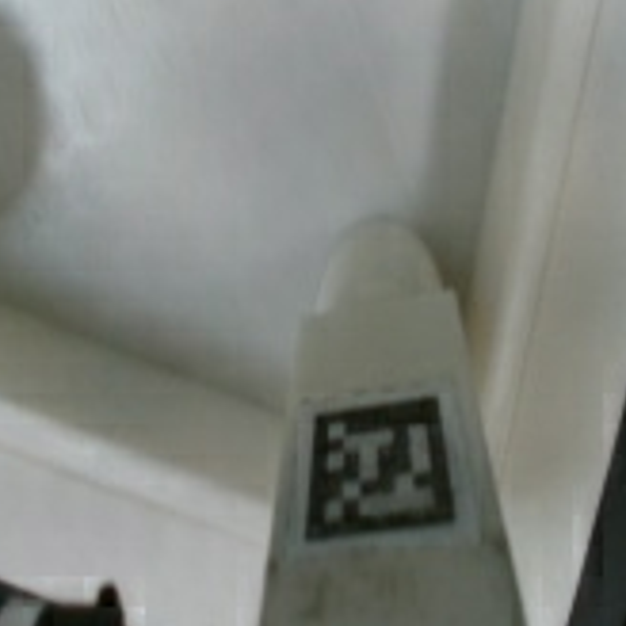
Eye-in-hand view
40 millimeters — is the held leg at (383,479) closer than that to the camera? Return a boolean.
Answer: false
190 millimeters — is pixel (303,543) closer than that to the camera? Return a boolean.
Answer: true
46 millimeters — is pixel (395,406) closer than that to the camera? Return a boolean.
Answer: false
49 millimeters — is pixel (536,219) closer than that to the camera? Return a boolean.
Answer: false
